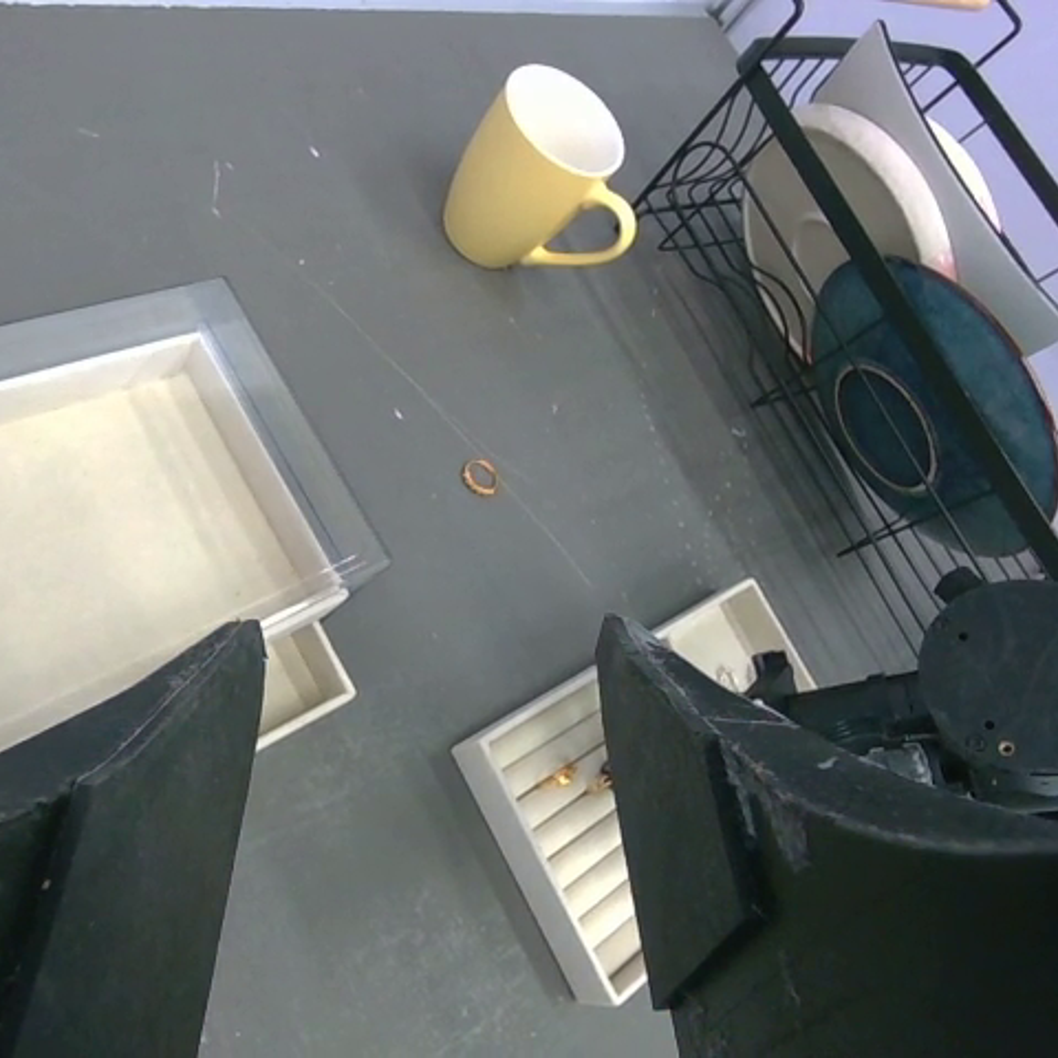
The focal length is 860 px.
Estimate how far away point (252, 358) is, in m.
0.337
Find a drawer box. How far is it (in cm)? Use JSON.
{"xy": [530, 770], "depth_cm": 42.4}
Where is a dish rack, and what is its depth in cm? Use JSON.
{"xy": [907, 556], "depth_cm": 63.3}
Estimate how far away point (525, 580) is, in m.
0.485
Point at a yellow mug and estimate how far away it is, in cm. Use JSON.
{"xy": [545, 148], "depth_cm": 52.0}
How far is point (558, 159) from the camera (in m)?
0.475
